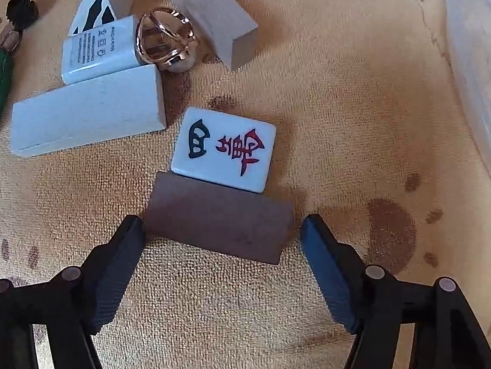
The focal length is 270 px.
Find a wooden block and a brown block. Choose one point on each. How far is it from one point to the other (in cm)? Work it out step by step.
Wooden block: pixel (92, 110), depth ~ 11.7 cm
Brown block: pixel (231, 221), depth ~ 10.8 cm
Offset across the image ~ 8.1 cm
Depth offset = 11.7 - 10.8 = 0.9 cm
Total distance = sqrt(offset across the image**2 + depth offset**2) = sqrt(8.1**2 + 0.9**2) = 8.1 cm
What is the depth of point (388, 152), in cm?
12.6
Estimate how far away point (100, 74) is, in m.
0.121
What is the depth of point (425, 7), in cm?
15.2
